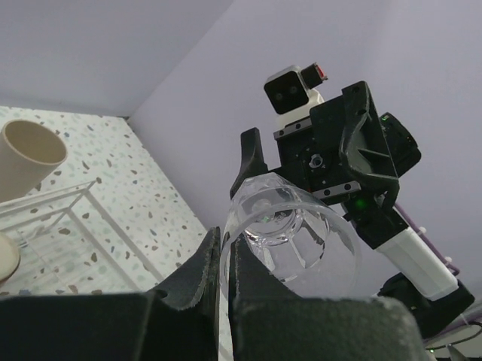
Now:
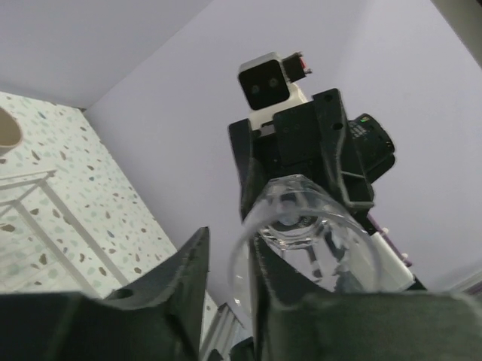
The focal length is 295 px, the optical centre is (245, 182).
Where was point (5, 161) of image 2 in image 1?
[61, 173]
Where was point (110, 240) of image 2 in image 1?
[152, 238]
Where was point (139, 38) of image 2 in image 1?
[169, 46]
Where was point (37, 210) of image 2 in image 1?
[88, 214]
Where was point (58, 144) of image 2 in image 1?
[104, 153]
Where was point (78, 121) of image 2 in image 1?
[122, 129]
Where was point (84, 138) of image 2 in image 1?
[128, 145]
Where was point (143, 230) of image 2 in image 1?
[184, 227]
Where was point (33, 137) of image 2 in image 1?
[83, 149]
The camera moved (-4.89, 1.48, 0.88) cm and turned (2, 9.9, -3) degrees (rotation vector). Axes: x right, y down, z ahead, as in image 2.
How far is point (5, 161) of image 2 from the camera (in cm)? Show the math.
Same point in image 1: (61, 173)
Lens distortion: small
Corrected for the turn = (61, 173) rotated by (-2, -9.9, 3) degrees = (-18, 170)
Shift in x = -18 − 5 = -23 px
Pixels from centre = -18 − 245 = -263 px
Depth = (focal length × move right − pixels from centre × move ahead) / shift = (295 × (-4.89) − (-263) × 0.88) / (-23) = (-1442.55 − (-231.44)) / (-23) = -1211.11 / (-23) = 52.7 cm
